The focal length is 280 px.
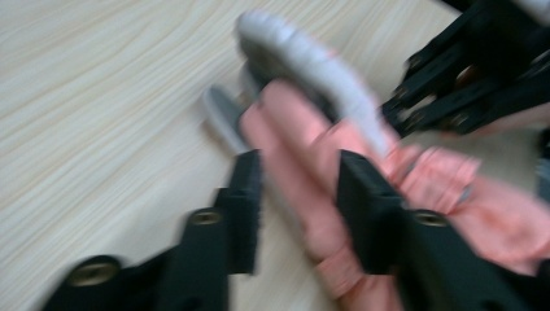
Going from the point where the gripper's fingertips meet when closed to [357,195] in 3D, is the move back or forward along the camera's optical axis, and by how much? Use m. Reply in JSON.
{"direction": "back", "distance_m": 0.029}

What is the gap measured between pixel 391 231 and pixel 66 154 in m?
0.202

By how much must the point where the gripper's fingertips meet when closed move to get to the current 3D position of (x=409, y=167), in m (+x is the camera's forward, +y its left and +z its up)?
(0.042, -0.065, 0.001)

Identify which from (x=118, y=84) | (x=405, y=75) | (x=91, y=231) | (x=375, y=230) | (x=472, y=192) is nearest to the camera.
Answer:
(x=375, y=230)

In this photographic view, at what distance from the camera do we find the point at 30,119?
19.0 centimetres

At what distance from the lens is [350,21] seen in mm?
318

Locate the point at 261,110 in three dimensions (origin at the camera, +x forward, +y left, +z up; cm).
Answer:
(18.3, 0.9, 2.9)

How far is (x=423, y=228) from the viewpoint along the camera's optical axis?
66 mm

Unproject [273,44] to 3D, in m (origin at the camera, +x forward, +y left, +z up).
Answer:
(0.162, 0.001, 0.064)

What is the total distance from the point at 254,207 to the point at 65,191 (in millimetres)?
156

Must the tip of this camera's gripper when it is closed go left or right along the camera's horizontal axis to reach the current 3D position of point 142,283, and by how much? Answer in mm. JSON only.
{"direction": "left", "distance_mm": 39}

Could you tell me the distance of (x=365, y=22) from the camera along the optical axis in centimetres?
32.2

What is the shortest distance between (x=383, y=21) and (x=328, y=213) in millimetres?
272

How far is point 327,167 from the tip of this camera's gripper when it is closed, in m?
0.045

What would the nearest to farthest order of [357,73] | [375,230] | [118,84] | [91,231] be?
[375,230]
[91,231]
[118,84]
[357,73]

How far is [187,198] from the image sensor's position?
0.188 metres

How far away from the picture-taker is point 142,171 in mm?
190

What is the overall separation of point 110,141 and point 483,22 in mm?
248

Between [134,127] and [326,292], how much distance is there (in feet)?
0.573

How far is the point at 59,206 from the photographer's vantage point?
17.0cm

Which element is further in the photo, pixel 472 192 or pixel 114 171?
pixel 114 171

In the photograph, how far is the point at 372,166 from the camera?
93 mm

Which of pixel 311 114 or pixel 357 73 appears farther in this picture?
pixel 357 73

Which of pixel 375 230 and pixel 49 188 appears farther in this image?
pixel 49 188

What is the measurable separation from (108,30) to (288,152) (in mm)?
194

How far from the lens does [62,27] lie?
23.0 centimetres

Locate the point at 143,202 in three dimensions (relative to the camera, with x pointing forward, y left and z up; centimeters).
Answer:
(18.1, 8.5, -3.0)
